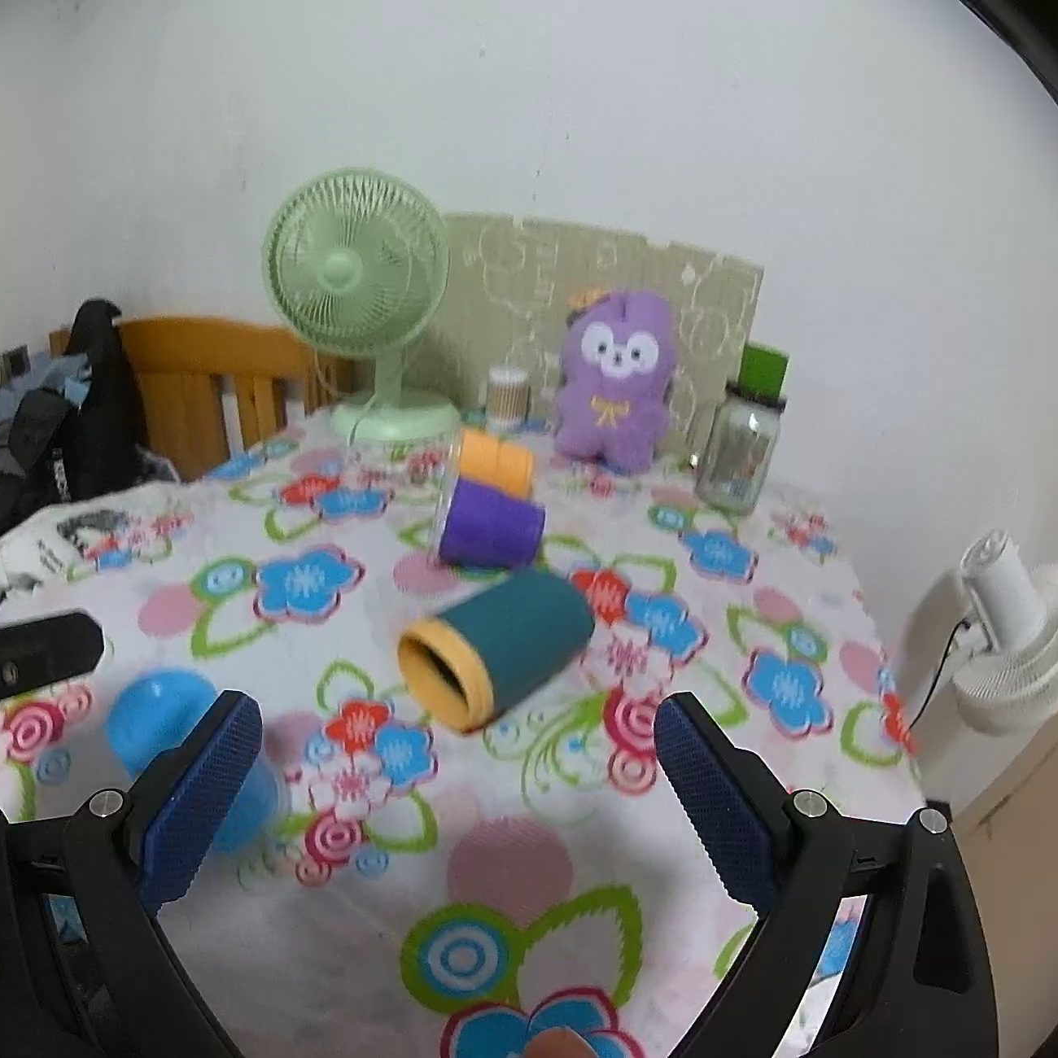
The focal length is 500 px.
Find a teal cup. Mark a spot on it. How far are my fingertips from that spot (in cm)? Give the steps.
Where the fingertips would meet: at (461, 695), depth: about 12.9 cm
Teal cup: at (498, 644), depth: about 25.3 cm
Forward = object depth - fingertip depth = 25.3 - 12.9 = 12.4 cm
Right of the fingertips: about 2.0 cm
Down from the fingertips: about 0.8 cm
Straight-line distance = sqrt(forward^2 + right^2 + down^2) = sqrt(12.4^2 + 2.0^2 + 0.8^2) = 12.6 cm
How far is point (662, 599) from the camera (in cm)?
37.2
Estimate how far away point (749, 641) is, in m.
0.334
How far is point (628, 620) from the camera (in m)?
0.350
